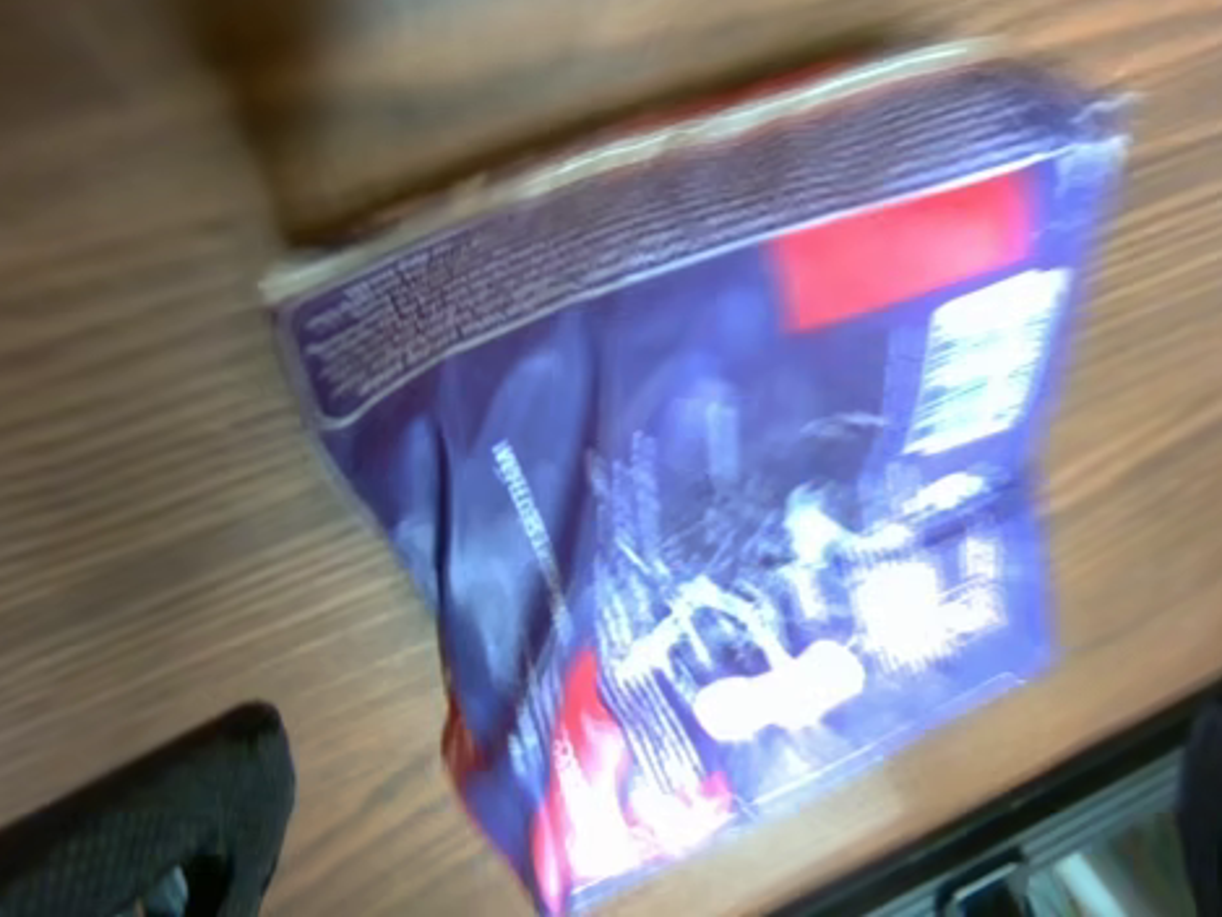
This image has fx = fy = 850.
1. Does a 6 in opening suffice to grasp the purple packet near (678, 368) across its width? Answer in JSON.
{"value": true}
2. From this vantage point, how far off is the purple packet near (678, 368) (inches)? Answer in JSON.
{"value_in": 4.7}
